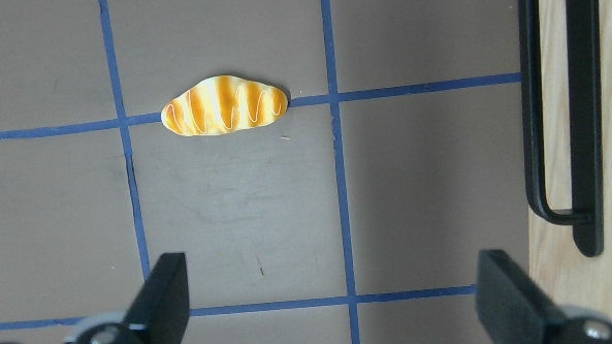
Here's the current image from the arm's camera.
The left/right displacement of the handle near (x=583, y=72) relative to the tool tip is 171 mm right.
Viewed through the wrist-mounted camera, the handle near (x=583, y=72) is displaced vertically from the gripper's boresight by 51 mm up.
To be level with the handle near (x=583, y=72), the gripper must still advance 172 mm.
